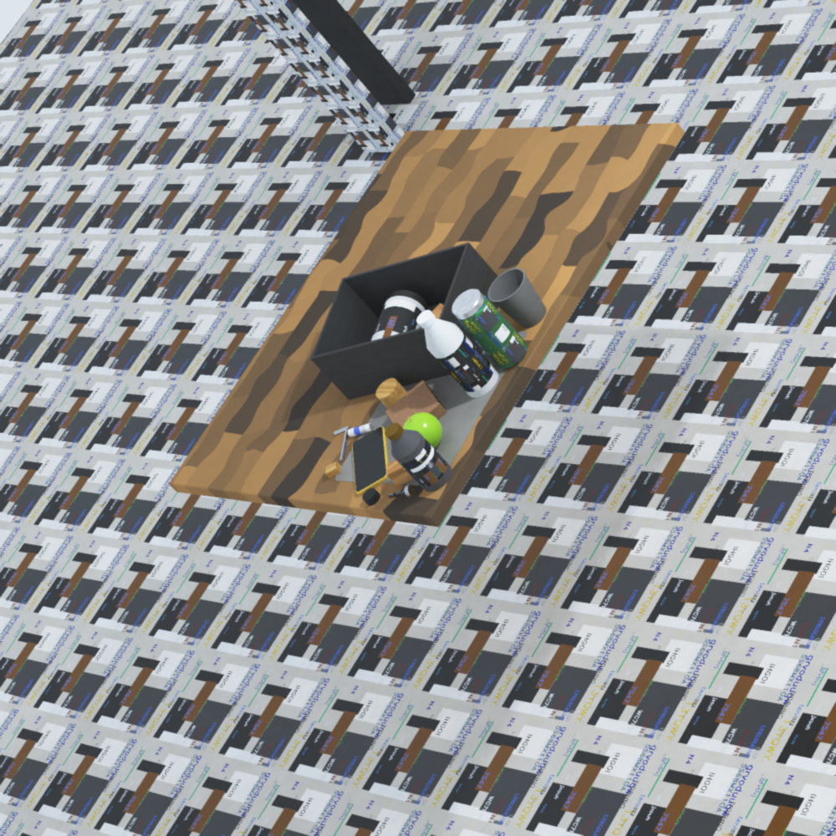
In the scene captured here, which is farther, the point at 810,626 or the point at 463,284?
the point at 810,626

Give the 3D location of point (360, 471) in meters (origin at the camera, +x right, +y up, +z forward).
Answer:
(-0.102, -0.096, 4.954)

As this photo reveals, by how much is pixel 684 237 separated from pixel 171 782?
1.702 metres

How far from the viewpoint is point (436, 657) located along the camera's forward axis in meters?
5.964

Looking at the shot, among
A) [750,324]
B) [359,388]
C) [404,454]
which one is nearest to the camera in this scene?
[404,454]

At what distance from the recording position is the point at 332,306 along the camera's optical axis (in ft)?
16.905

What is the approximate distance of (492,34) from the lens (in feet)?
24.839

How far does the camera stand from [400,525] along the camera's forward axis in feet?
20.846

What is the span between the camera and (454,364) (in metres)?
4.850

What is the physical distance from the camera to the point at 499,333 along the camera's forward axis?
4851mm

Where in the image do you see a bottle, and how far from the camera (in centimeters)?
[418,457], 475.0 centimeters

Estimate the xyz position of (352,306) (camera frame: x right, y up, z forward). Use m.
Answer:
(-0.122, 0.208, 5.195)

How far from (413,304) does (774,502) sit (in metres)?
0.979

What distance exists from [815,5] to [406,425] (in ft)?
7.644

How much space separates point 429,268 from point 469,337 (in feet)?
0.651

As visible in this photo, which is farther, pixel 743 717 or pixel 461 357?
pixel 743 717

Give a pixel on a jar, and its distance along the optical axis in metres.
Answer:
(489, 328), 4.839 metres

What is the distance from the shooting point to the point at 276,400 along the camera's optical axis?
5.297m

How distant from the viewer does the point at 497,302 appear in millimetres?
4899
